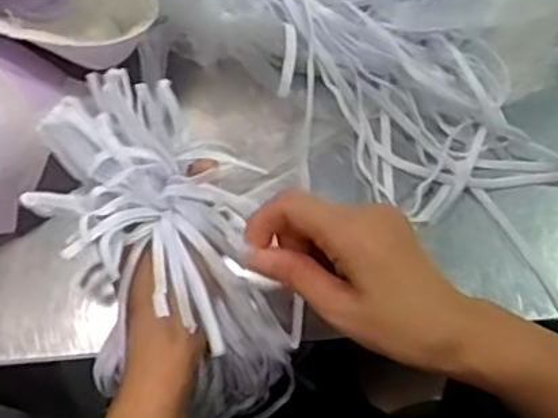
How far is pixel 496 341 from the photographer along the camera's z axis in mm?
391

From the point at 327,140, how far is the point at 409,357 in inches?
7.28

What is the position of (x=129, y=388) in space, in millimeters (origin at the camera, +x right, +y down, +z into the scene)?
(-82, 98, 422)

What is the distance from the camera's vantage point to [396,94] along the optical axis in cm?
52.9

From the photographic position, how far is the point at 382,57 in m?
0.522

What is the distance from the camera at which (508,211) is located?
0.522 meters

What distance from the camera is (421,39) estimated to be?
0.543m

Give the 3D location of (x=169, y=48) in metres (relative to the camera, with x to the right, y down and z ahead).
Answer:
(-0.070, -0.103, 0.498)

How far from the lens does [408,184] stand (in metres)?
0.526

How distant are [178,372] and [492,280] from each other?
221 mm

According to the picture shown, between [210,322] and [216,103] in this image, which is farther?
[216,103]

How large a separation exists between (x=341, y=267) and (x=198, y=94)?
21.6cm

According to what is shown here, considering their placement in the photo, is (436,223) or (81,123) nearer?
(81,123)

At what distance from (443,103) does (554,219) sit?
108 millimetres

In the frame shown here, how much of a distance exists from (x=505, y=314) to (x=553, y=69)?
230 millimetres

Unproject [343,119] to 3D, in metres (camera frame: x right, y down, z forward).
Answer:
(0.043, -0.060, 0.524)

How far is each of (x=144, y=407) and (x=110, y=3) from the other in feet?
0.826

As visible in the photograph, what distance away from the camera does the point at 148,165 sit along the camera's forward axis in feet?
1.389

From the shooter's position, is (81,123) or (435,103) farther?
(435,103)

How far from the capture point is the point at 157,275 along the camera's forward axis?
1.355 ft

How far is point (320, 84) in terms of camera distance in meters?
0.516
